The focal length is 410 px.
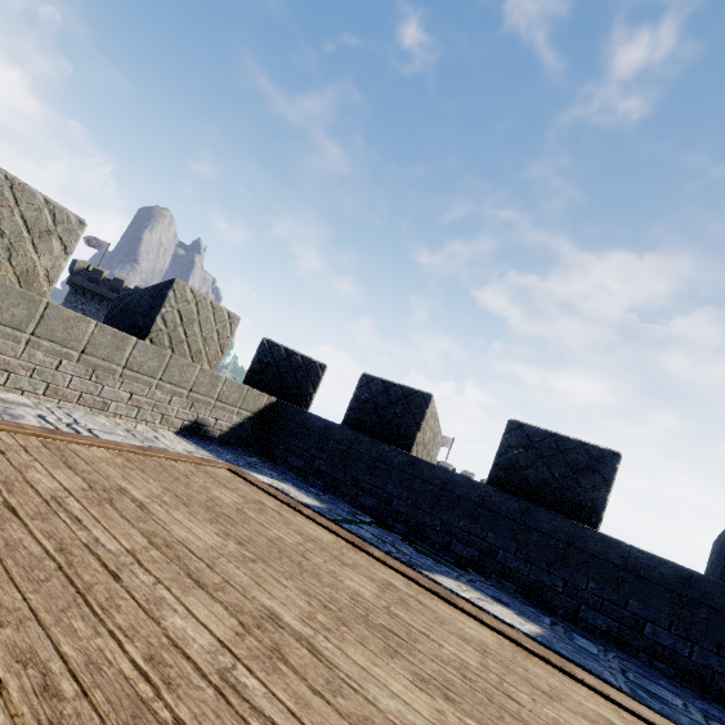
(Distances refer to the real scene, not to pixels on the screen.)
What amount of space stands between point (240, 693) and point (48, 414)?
372 centimetres

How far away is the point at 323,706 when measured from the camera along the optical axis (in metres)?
1.50

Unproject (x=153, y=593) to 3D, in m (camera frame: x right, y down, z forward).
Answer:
(-0.91, 1.01, 1.74)

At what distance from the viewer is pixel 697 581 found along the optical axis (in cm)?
423

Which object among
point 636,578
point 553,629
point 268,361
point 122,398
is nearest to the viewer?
point 553,629

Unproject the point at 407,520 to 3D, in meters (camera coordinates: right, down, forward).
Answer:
(0.61, 2.20, 5.66)

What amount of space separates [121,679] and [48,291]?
451 cm

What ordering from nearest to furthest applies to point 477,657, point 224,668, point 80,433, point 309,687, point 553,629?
point 224,668
point 309,687
point 477,657
point 80,433
point 553,629

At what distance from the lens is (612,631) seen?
4.37 metres

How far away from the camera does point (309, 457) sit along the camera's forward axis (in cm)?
668

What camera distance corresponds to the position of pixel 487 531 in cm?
519

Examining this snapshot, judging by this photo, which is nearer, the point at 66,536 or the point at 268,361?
the point at 66,536

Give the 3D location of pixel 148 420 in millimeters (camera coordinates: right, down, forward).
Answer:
(-2900, 801, 5425)

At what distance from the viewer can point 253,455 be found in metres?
6.79

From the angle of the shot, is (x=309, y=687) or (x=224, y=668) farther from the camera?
(x=309, y=687)

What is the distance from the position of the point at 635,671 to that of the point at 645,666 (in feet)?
1.59

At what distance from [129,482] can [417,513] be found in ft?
12.6

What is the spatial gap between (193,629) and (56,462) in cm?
186

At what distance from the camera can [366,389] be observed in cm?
694

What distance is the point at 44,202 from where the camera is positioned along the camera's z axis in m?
4.18

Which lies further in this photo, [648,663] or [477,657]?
[648,663]

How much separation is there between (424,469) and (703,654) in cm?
324

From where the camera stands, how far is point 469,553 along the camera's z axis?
5.19 m
